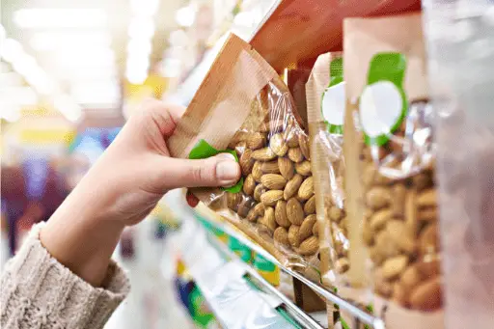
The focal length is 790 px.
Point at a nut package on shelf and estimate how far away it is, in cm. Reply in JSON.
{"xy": [393, 161], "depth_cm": 49.6}
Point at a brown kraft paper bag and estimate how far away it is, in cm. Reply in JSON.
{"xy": [259, 150], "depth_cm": 70.5}
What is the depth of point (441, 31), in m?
0.459
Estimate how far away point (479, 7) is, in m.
0.450
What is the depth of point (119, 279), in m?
0.999
